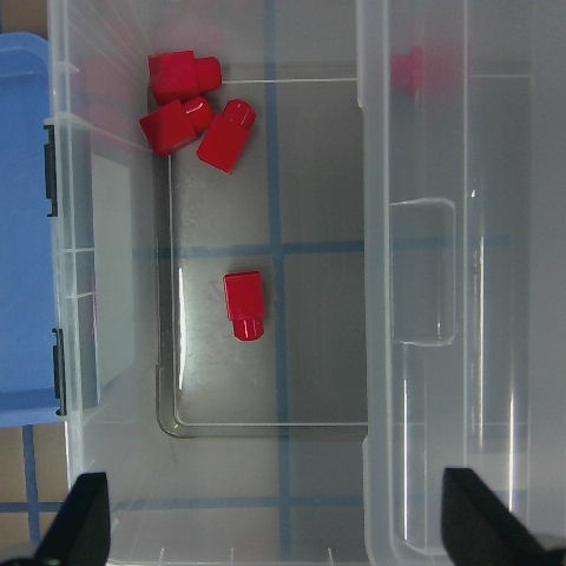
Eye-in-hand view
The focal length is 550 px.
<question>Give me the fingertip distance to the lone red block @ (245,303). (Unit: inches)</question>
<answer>11.6</answer>
